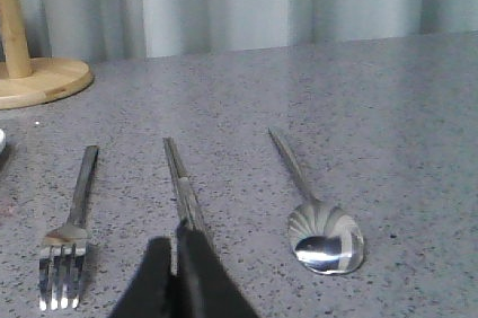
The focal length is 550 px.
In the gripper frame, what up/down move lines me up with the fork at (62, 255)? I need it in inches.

down by 4

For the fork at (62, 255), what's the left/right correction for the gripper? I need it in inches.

left by 2

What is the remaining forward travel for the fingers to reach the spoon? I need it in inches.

6

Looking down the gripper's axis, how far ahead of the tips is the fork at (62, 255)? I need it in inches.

6

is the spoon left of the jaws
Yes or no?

No

